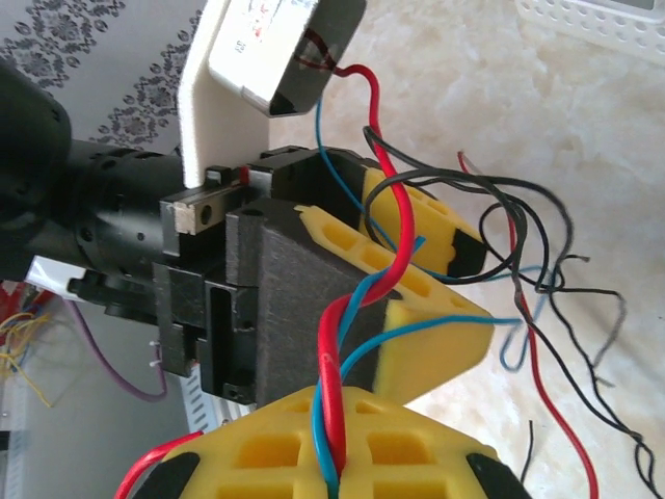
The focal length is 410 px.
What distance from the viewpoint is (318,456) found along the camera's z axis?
0.206 feet

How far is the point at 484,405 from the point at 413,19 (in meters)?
0.399

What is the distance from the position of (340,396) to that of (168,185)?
4.42 inches

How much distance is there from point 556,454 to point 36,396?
713 millimetres

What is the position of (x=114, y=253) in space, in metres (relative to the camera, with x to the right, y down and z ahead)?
(-0.083, 0.000, 0.155)

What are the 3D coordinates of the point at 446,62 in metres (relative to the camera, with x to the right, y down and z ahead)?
(0.111, -0.187, 0.398)

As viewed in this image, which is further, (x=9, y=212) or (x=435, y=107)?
(x=435, y=107)

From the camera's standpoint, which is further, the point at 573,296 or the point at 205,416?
the point at 205,416

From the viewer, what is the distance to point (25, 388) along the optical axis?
0.658 meters

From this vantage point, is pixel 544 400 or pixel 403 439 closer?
pixel 403 439

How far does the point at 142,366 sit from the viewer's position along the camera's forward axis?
50.8 cm

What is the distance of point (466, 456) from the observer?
6.2cm

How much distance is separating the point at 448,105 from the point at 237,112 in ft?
0.951

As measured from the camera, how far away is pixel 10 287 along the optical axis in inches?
29.83

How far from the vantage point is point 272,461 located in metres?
0.071

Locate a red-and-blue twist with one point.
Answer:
(348, 323)

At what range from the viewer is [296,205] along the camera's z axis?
4.70 inches

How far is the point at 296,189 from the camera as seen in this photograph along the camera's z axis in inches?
6.14
